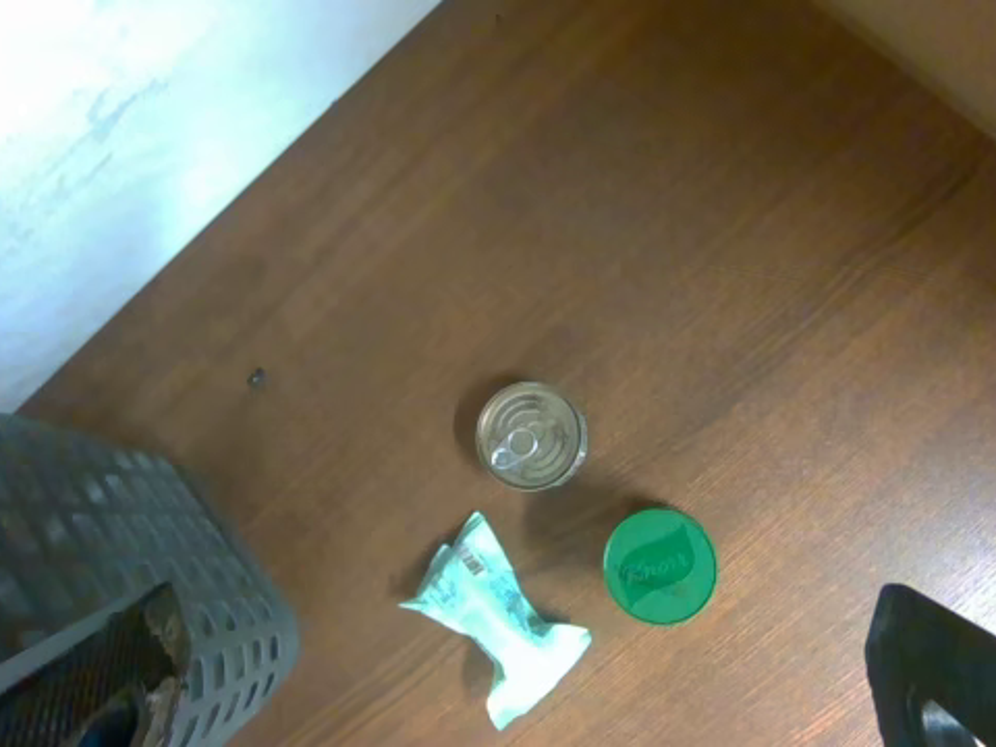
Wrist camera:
By how much, and which way, is the green-lidded jar at (658, 561) off to the side of the gripper in inches? right 2.8
Approach-axis distance from fingertips to the green-lidded jar at (658, 561), please. [inches] Digits only. 9.3
Along the direction of approach, how far does the metal can at (530, 422) lie ahead of the tips in inches? Digits only. 13.5
